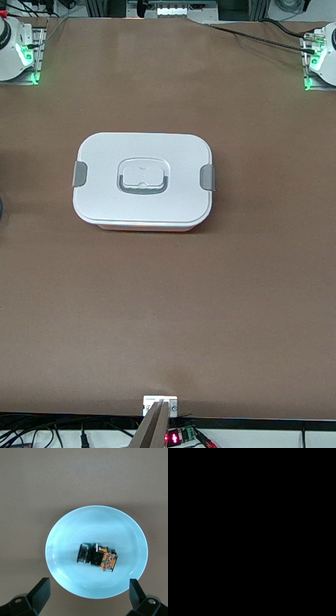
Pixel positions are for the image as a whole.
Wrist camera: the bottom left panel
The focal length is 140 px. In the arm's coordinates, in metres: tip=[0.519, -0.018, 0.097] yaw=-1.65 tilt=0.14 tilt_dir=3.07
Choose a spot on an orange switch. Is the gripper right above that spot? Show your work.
Orange switch: pixel (98, 557)
Spot straight below the gripper: (93, 556)
Error right in the image ≈ 0.009 m
Error up in the image ≈ -0.001 m
Image right, in the arm's axes = (cos(yaw), sin(yaw)) = (cos(-1.65), sin(-1.65)) = (-0.079, -0.997)
Image up, in the arm's axes = (-sin(yaw), cos(yaw)) = (0.997, -0.079)
Move = error right × image right + error up × image up = 0.009 × (-0.079, -0.997) + (-0.001) × (0.997, -0.079) = (-0.002, -0.009) m
Target = tip + move = (0.519, -0.018) + (-0.002, -0.009) = (0.517, -0.027) m
Distance to move = √((-0.002)² + (-0.009)²) = 0.009 m
Lined up (within 0.02 m)? 0.009 < 0.02, so yes
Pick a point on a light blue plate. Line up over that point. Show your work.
Light blue plate: pixel (67, 539)
Spot straight below the gripper: (93, 556)
Error right in the image ≈ -0.047 m
Error up in the image ≈ 0.024 m
Image right, in the arm's axes = (cos(yaw), sin(yaw)) = (cos(-1.65), sin(-1.65)) = (-0.079, -0.997)
Image up, in the arm's axes = (-sin(yaw), cos(yaw)) = (0.997, -0.079)
Move = error right × image right + error up × image up = -0.047 × (-0.079, -0.997) + 0.024 × (0.997, -0.079) = (0.028, 0.045) m
Target = tip + move = (0.519, -0.018) + (0.028, 0.045) = (0.547, 0.027) m
Distance to move = √(0.028² + 0.045²) = 0.053 m
Already lined up (within 0.02 m)? 0.053 ≥ 0.02, so no
